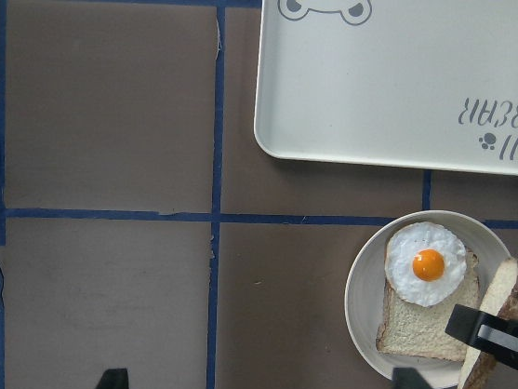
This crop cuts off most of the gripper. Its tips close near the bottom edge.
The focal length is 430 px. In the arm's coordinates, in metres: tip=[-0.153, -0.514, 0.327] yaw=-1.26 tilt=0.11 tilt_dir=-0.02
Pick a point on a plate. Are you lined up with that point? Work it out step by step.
Plate: pixel (364, 293)
Going straight down, the gripper lands at: (226, 273)
Offset right in the image ≈ 0.153 m
Offset up in the image ≈ -0.026 m
Image right, in the arm's axes = (cos(yaw), sin(yaw)) = (cos(-1.26), sin(-1.26)) = (0.306, -0.952)
Image up, in the arm's axes = (-sin(yaw), cos(yaw)) = (0.952, 0.306)
Move = offset right × image right + offset up × image up = 0.153 × (0.306, -0.952) + (-0.026) × (0.952, 0.306) = (0.022, -0.154) m
Goal = tip + move = (-0.153, -0.514) + (0.022, -0.154) = (-0.131, -0.668) m
Length of the move = √(0.022² + (-0.154)²) = 0.156 m
Lined up (within 0.02 m)? 0.156 ≥ 0.02, so no
